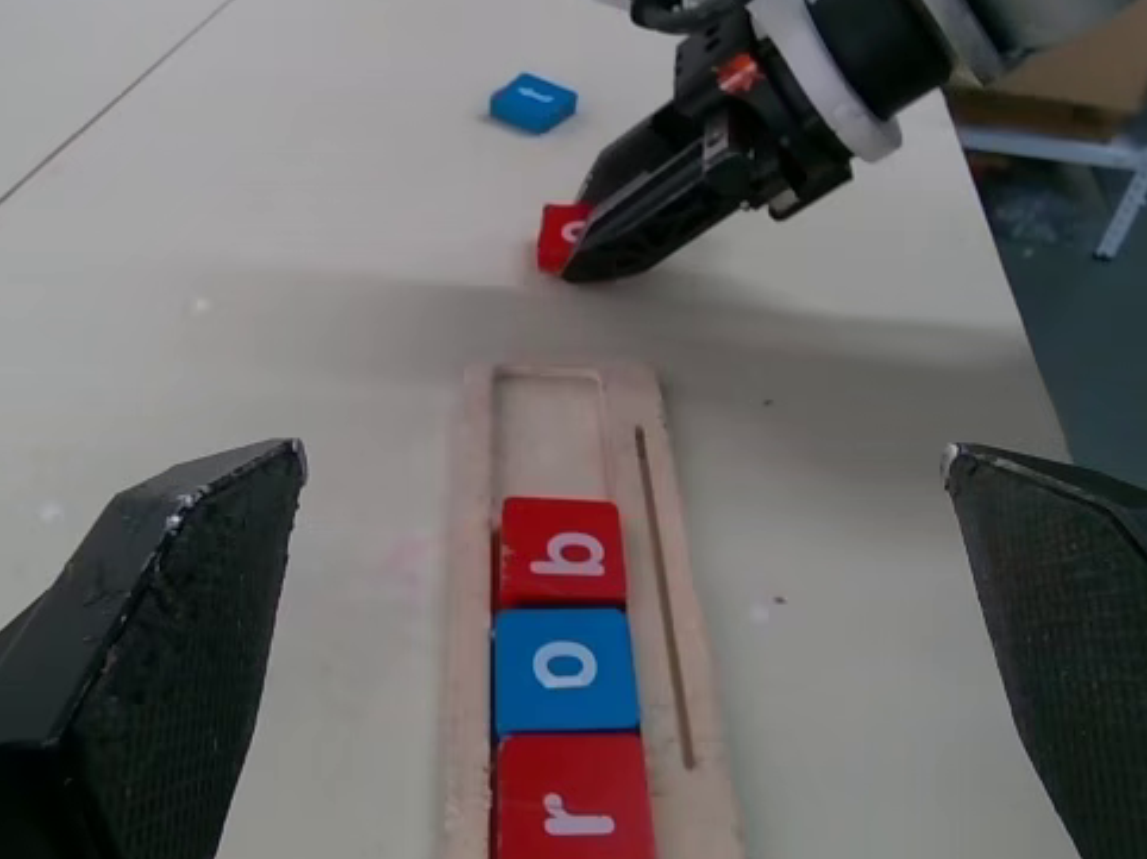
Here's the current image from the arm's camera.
1. Is the blue block at (565, 672) too wide for fingers limited to a 5.8 cm opening? True or false?
False
2. Using the wrist camera's axes, express the position of the wooden tray at (558, 434) relative to the blue block at (565, 672) as left/right, up/down and forward/back distances. Give it in cm. Roughly is fine.
0 cm left, then 5 cm up, then 6 cm forward
3. Considering only the image's vertical axis, to reach the red block at (574, 838), which way does the wooden tray at (558, 434) need to move?
Down
4. To reach the red block at (574, 838), which is stationary, would the wooden tray at (558, 434) move closer to the camera or farther from the camera?
Closer
